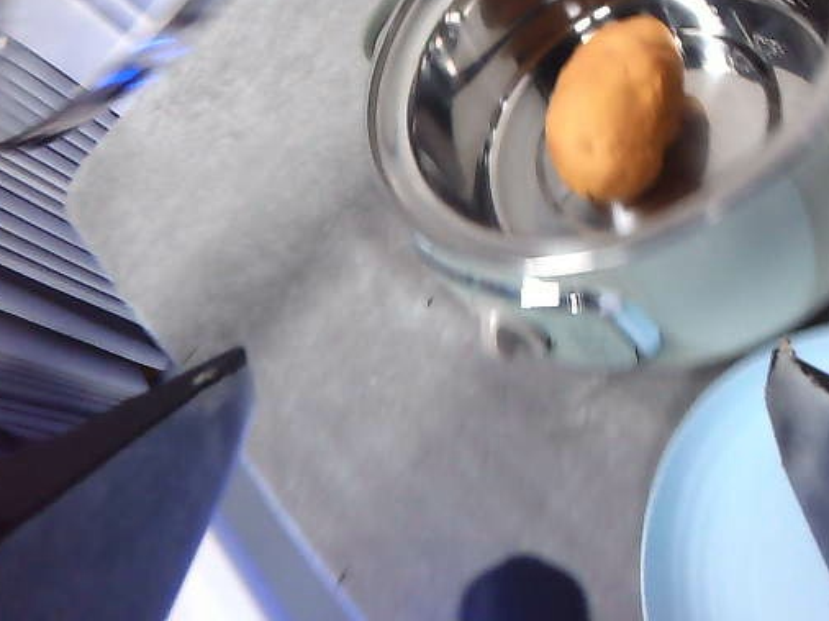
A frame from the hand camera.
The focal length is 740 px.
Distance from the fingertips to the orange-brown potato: 23 cm.
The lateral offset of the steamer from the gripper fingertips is 9 cm right.
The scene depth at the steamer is 29 cm.
